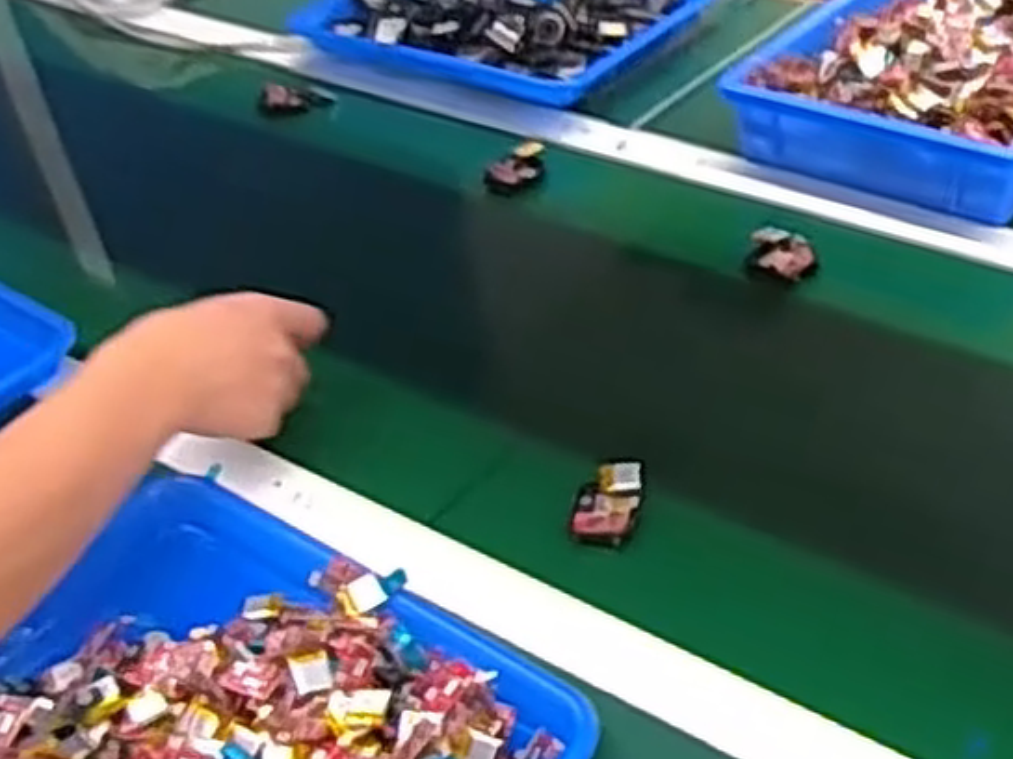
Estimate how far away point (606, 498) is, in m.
0.720
